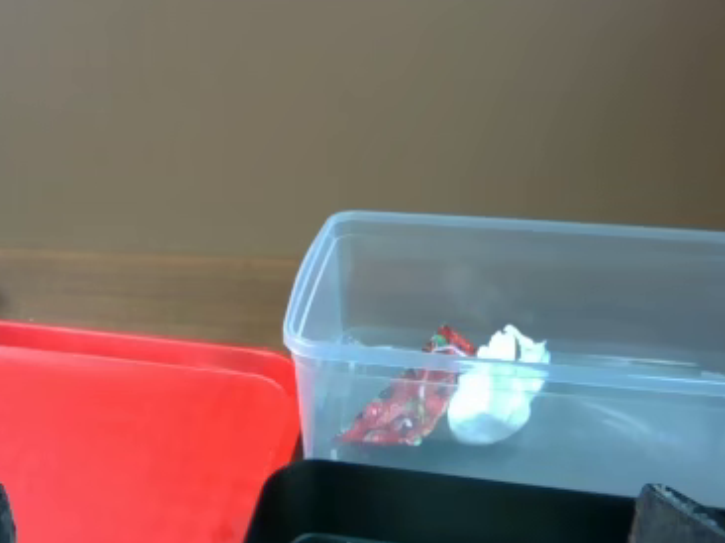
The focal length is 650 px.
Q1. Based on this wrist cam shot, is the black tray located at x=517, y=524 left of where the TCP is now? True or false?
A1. False

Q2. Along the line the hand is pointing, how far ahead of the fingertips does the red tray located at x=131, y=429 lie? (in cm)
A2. 25.1cm

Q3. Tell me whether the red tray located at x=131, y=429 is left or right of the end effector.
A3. Left

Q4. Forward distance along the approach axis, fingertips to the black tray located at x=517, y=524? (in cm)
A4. 15.6cm

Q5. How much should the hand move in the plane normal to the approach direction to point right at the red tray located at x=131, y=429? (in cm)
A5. 11.9cm left, then 17.9cm down

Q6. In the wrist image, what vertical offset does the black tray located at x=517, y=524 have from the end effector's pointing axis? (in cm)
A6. 16.0cm down

